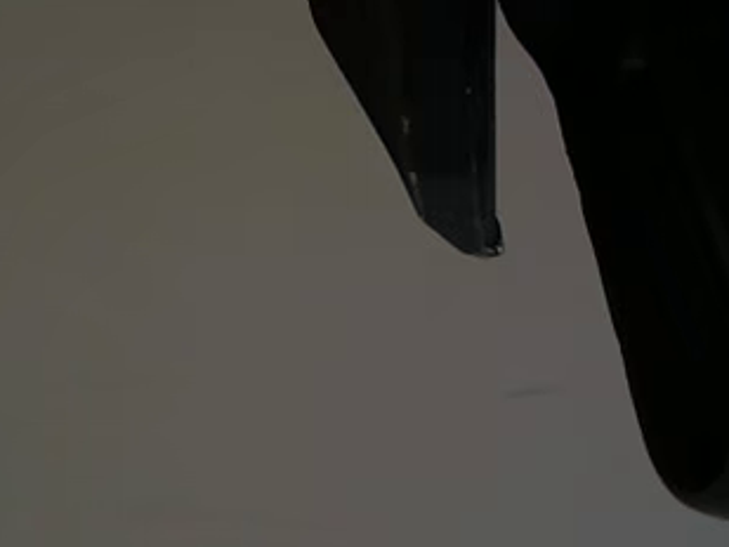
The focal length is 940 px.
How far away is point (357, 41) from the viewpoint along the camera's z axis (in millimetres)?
75

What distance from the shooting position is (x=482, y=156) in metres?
0.08

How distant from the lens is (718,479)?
0.190ft

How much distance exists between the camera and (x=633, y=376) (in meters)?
0.06
